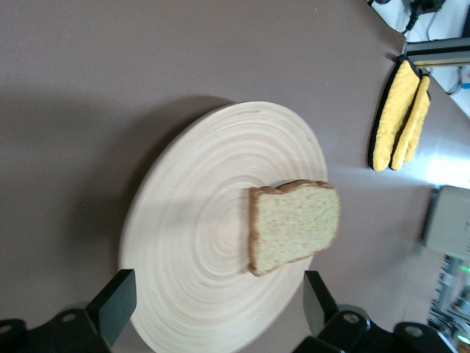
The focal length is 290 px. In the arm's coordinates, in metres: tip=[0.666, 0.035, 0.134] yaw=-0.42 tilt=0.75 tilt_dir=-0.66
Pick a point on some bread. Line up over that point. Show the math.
Bread: at (294, 217)
Where the gripper would land: (138, 229)
Error right in the picture: about 0.209 m
Error up in the picture: about -0.046 m, ignoring height (the point only appears above the landing spot because of the viewpoint)
Picture right, in the arm's axes = (cos(yaw), sin(yaw)) = (cos(-0.42), sin(-0.42)) = (0.913, -0.408)
Picture up, in the arm's axes = (-sin(yaw), cos(yaw)) = (0.408, 0.913)
Move = error right * picture right + error up * picture up = 0.209 * (0.913, -0.408) + (-0.046) * (0.408, 0.913) = (0.172, -0.127) m
New position = tip + move = (0.666, 0.035) + (0.172, -0.127) = (0.838, -0.092) m
Length of the move = sqrt(0.172^2 + (-0.127)^2) = 0.214 m
Lined up already (within 0.02 m)? 0.214 >= 0.02, so no
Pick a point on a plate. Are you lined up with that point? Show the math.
Plate: at (201, 303)
Where the gripper would land: (138, 229)
Error right in the picture: about 0.071 m
Error up in the picture: about -0.123 m
Picture right, in the arm's axes = (cos(yaw), sin(yaw)) = (cos(-0.42), sin(-0.42)) = (0.913, -0.408)
Picture up, in the arm's axes = (-sin(yaw), cos(yaw)) = (0.408, 0.913)
Move = error right * picture right + error up * picture up = 0.071 * (0.913, -0.408) + (-0.123) * (0.408, 0.913) = (0.015, -0.141) m
New position = tip + move = (0.666, 0.035) + (0.015, -0.141) = (0.681, -0.106) m
Length of the move = sqrt(0.015^2 + (-0.141)^2) = 0.142 m
Lined up (within 0.02 m)? 0.142 >= 0.02, so no
